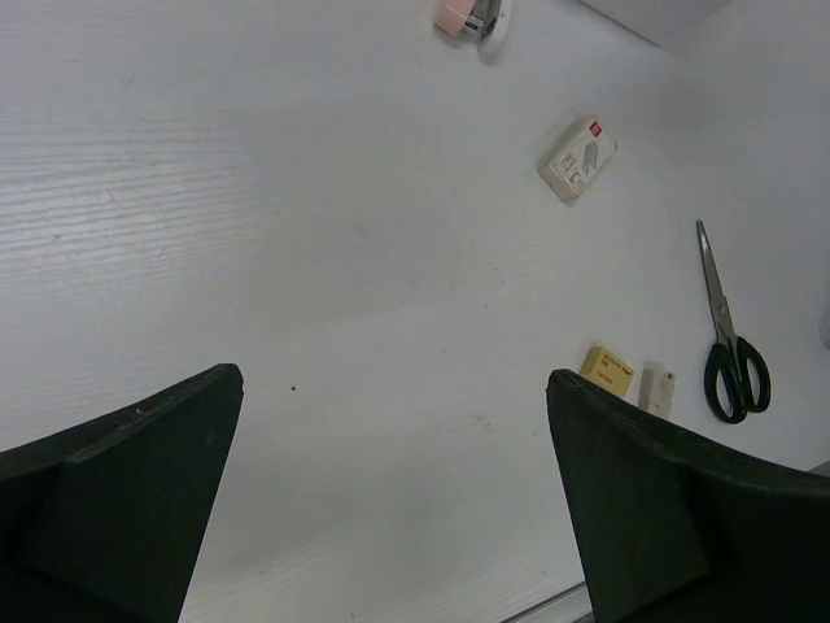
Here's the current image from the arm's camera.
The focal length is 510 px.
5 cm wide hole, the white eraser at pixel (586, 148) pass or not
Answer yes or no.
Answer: Yes
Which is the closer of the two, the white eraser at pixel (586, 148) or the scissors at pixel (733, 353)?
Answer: Out of the white eraser at pixel (586, 148) and the scissors at pixel (733, 353), closest to the camera is the white eraser.
